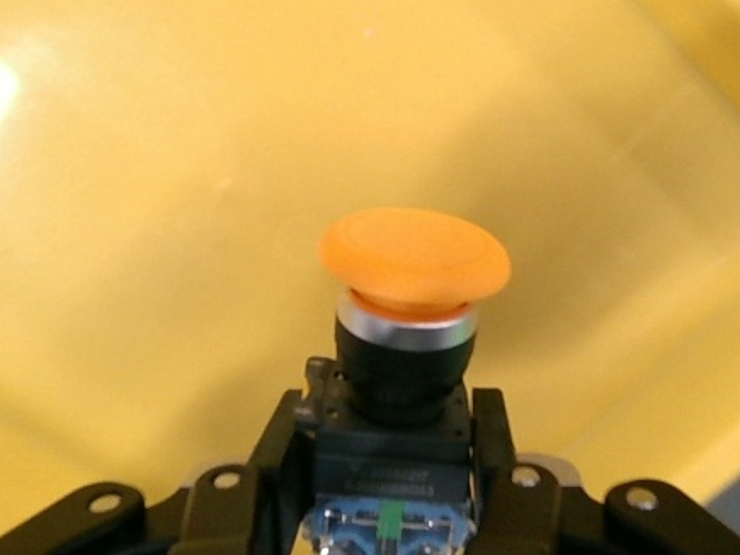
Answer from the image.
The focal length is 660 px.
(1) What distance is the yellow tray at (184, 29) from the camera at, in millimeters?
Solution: Approximately 166 mm.
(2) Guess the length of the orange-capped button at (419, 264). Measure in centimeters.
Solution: I make the orange-capped button at (419, 264) about 3.7 cm.
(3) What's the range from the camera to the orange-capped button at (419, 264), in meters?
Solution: Depth: 0.126 m.
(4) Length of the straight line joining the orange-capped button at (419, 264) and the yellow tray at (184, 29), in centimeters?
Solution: Estimated: 9.1 cm.
